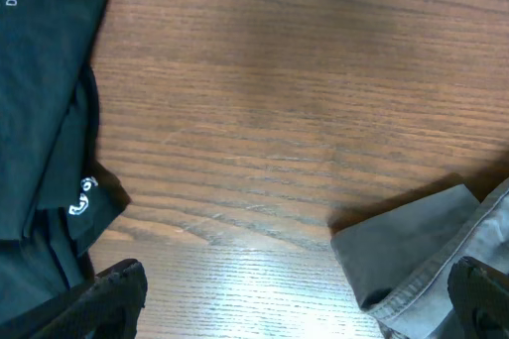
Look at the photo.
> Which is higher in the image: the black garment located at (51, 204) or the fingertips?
The black garment located at (51, 204).
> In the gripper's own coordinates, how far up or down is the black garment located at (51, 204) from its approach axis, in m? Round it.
Down: 0.06 m.
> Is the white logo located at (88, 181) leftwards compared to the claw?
yes
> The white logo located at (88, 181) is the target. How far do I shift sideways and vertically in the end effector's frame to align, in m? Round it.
Left: 0.15 m / down: 0.05 m.
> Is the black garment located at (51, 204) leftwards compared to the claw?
yes
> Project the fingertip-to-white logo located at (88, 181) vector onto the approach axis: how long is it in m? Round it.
0.13 m.
